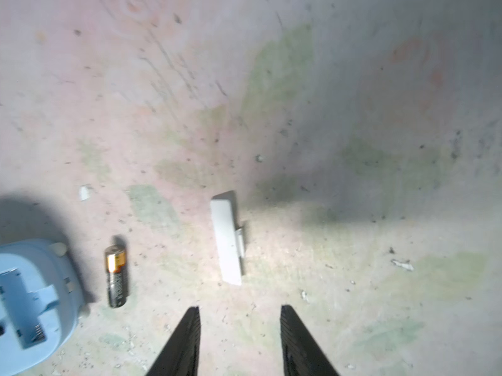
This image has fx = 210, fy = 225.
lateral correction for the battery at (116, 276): left
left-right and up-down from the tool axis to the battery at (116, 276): left by 9.6 cm, down by 4.3 cm
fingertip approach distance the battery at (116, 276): 6.2 cm
